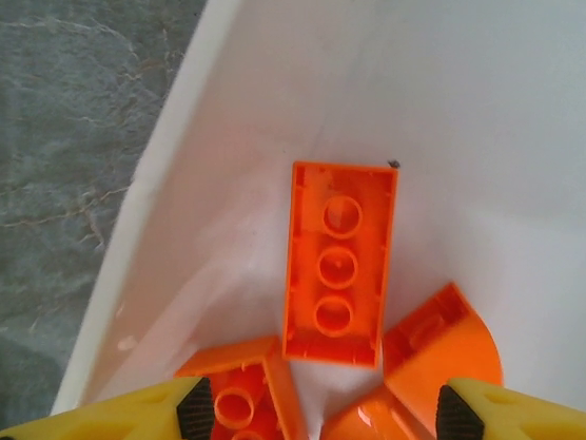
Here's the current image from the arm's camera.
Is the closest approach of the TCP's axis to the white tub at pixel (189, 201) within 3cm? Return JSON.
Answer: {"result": false}
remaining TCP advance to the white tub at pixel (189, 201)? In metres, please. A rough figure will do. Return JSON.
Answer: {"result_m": 0.07}
